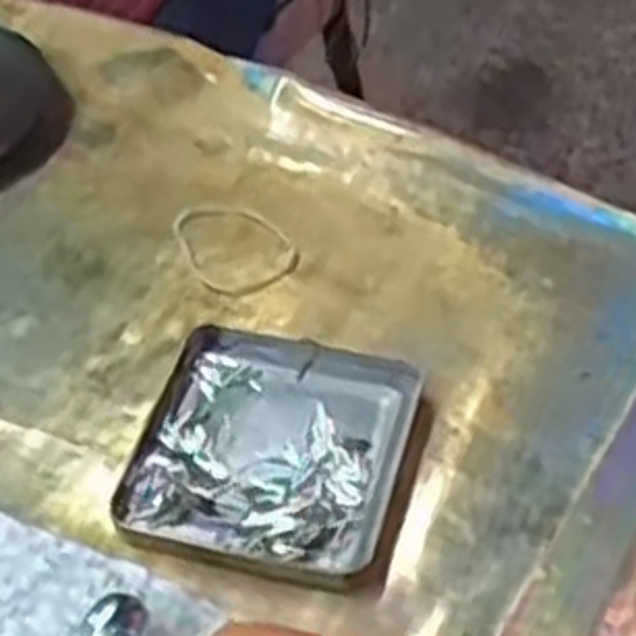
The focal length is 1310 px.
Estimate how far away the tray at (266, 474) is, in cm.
49.0
